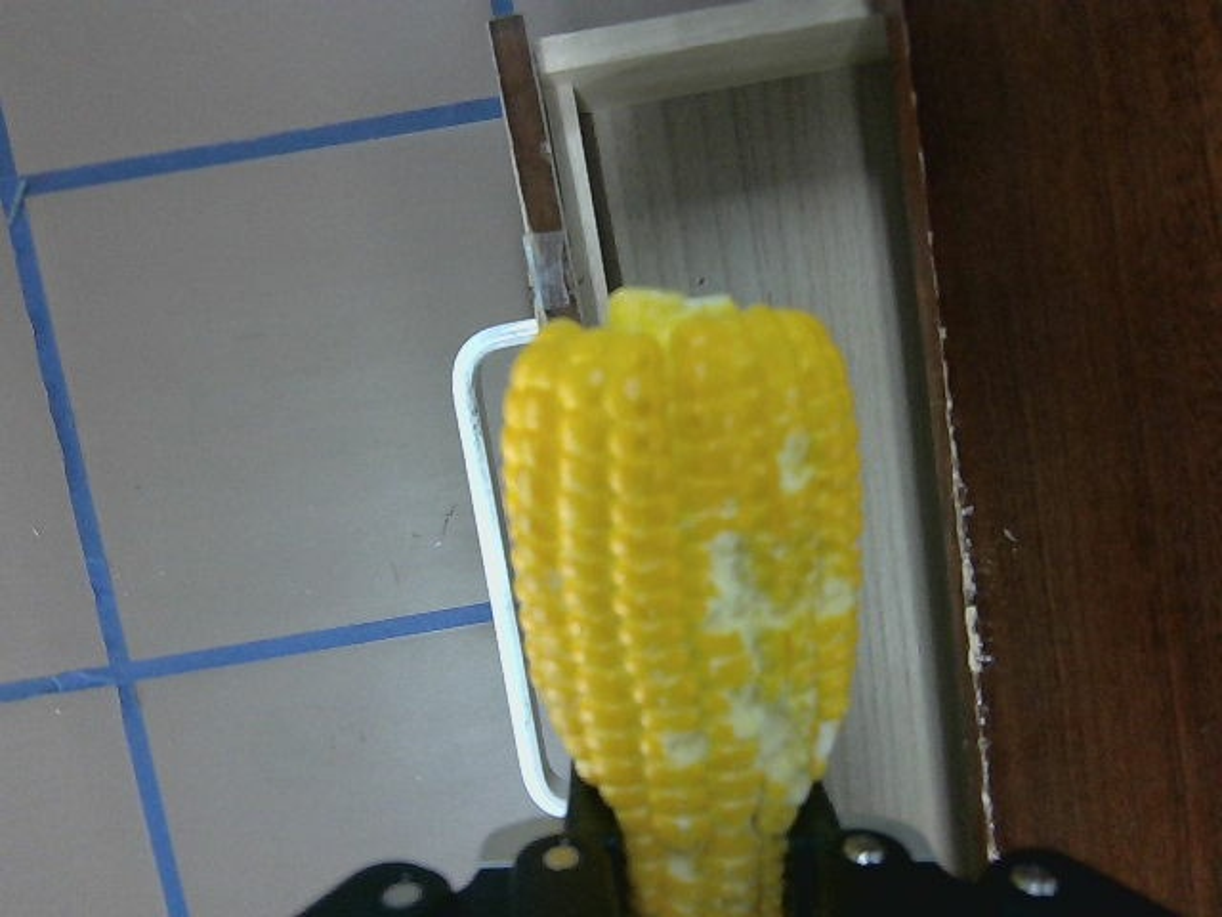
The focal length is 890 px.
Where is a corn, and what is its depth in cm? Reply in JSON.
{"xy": [678, 614], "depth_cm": 11.3}
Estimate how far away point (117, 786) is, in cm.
44.6
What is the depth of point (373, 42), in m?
0.41
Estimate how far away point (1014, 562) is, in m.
0.23
